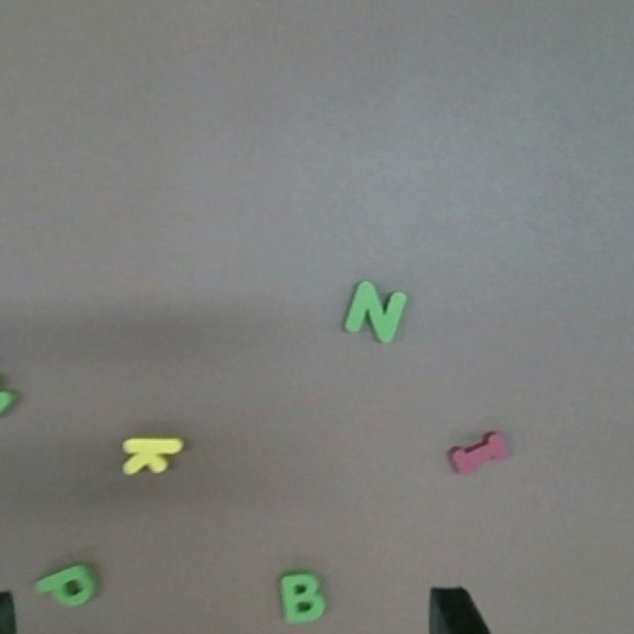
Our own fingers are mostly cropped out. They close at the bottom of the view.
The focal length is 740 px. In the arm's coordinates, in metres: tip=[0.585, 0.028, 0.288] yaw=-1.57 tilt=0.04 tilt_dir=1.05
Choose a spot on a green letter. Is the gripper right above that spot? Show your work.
Green letter: pixel (303, 604)
Spot straight below the gripper: (266, 387)
Error right in the image ≈ 0.022 m
Error up in the image ≈ -0.138 m
Image right, in the arm's axes = (cos(yaw), sin(yaw)) = (cos(-1.57), sin(-1.57)) = (0.001, -1.000)
Image up, in the arm's axes = (-sin(yaw), cos(yaw)) = (1.000, 0.001)
Move = error right × image right + error up × image up = 0.022 × (0.001, -1.000) + (-0.138) × (1.000, 0.001) = (-0.138, -0.022) m
Target = tip + move = (0.585, 0.028) + (-0.138, -0.022) = (0.447, 0.006) m
Length of the move = √((-0.138)² + (-0.022)²) = 0.140 m
Lined up (within 0.02 m)? 0.140 ≥ 0.02, so no
